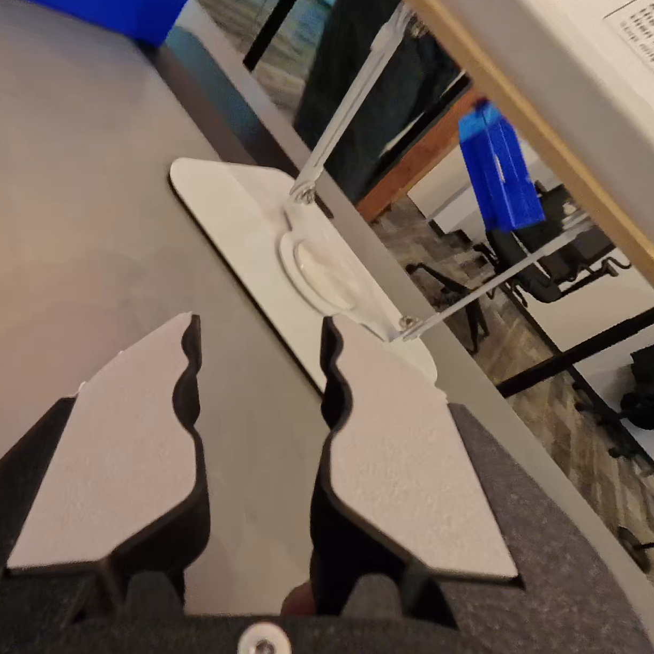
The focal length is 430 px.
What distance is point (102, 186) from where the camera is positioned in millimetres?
222

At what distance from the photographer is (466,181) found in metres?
3.79

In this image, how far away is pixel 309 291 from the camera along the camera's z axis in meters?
0.29

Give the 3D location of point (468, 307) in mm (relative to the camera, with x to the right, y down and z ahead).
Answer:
(798, -102, 2725)

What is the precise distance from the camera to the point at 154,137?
0.29 metres

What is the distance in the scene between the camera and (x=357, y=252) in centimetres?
42.2

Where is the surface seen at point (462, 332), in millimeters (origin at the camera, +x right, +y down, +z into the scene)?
(818, 46, 2902)

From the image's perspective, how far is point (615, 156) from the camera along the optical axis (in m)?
0.20

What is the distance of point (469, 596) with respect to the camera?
60 mm

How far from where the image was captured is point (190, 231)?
255 millimetres

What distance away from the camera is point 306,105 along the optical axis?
1245 mm

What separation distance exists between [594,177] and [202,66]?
372mm

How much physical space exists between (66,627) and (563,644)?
2.46 inches

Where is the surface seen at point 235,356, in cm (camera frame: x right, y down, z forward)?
(-4.9, 1.6, 21.9)
